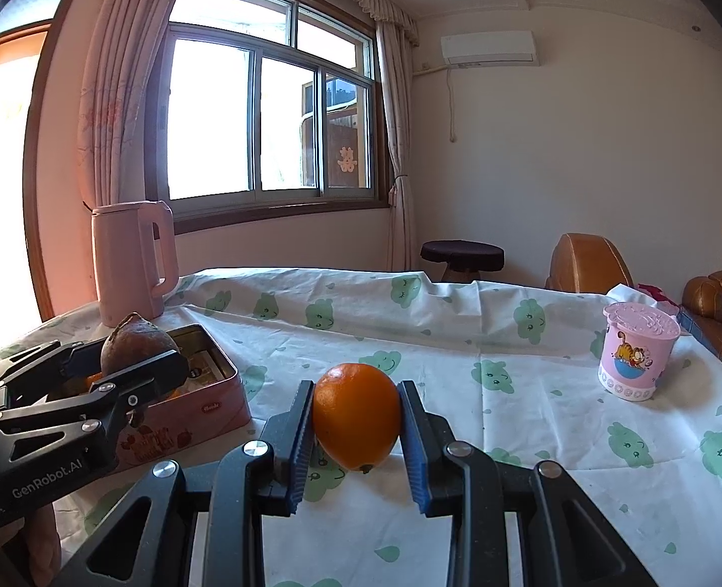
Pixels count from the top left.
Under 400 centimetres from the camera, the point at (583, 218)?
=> Yes
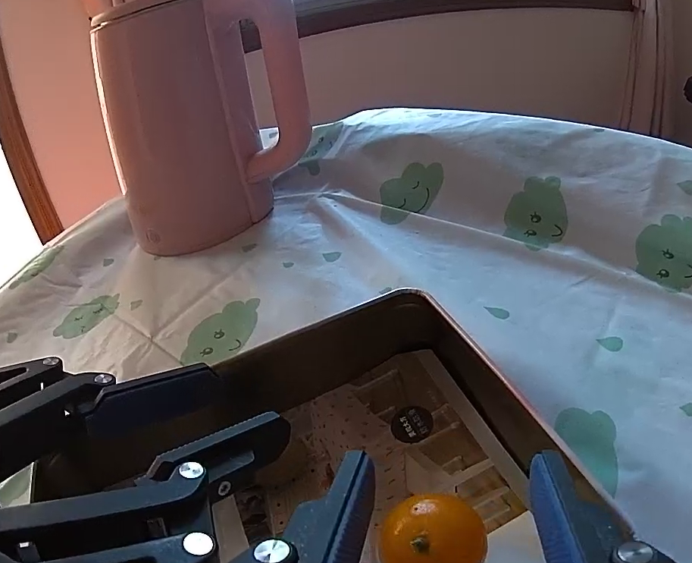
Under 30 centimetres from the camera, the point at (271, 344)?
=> Yes
